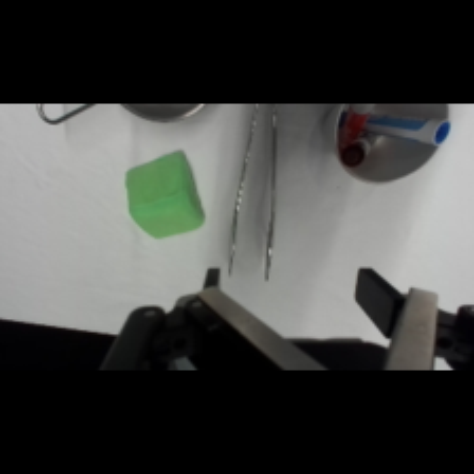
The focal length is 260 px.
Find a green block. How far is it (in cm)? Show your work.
Pixel: (163, 193)
Endpoints: (153, 161), (172, 233)
Apparent size = √((172 − 153)² + (233 − 161)²) = 74 px
Real size ≈ 9.7 cm
Depth = focal length × real size / apparent size = 260 × 9.7 / 74 = 34.1 cm
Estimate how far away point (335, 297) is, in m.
0.400
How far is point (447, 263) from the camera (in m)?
0.369
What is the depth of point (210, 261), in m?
0.389
